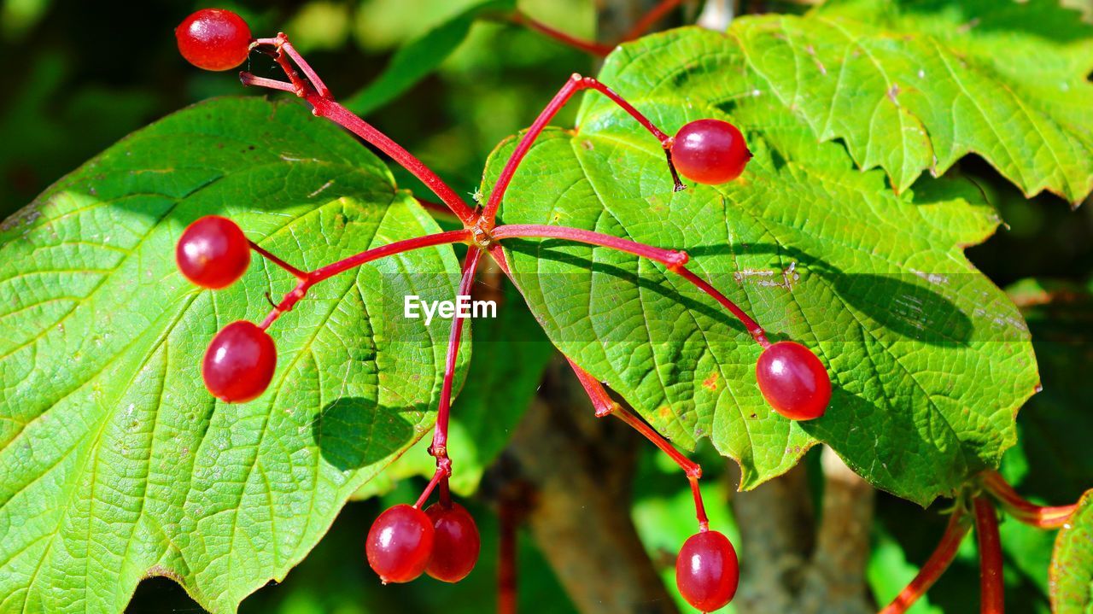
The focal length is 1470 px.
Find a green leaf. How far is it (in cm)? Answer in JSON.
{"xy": [776, 270], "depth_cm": 17.9}
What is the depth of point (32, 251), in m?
0.18
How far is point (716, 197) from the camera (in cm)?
18.2
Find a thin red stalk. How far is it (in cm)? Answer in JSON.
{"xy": [643, 253], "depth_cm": 16.4}
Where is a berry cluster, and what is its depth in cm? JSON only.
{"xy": [447, 520], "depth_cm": 17.4}
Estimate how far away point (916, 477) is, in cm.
17.5
